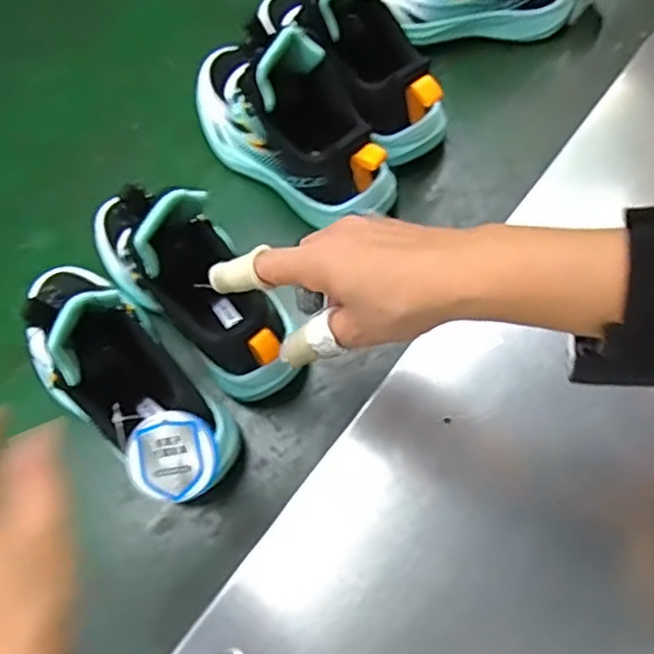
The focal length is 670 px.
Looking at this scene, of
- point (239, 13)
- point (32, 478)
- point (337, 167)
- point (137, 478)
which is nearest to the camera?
point (32, 478)

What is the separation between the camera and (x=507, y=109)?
574 mm

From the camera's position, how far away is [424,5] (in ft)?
1.819

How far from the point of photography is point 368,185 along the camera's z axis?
492mm

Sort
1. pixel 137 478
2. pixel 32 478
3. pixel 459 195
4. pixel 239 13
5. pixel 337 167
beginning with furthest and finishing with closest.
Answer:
pixel 239 13 > pixel 459 195 > pixel 337 167 > pixel 137 478 > pixel 32 478

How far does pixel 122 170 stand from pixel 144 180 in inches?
0.88

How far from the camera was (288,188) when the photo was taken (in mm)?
519

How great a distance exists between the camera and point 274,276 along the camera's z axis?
0.364 m

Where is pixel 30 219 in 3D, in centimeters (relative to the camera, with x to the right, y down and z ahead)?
(-25.3, -9.2, 57.1)

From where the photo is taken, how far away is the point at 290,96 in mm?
492

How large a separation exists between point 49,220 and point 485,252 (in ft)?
1.377

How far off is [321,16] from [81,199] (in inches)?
10.04

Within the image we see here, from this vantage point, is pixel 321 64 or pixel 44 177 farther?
pixel 44 177

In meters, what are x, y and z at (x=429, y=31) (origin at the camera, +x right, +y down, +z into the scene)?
(0.088, -0.252, 0.571)

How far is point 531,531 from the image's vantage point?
1.963 ft

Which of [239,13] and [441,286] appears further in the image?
[239,13]

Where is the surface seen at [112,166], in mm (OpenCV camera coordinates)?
(-188, -141, 587)

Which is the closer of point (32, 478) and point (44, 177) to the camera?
point (32, 478)

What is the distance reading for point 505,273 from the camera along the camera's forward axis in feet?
0.950

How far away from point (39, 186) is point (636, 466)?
55.6 centimetres

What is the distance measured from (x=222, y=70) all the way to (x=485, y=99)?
22.6 cm

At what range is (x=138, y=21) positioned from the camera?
66.1 cm

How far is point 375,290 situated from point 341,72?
242mm
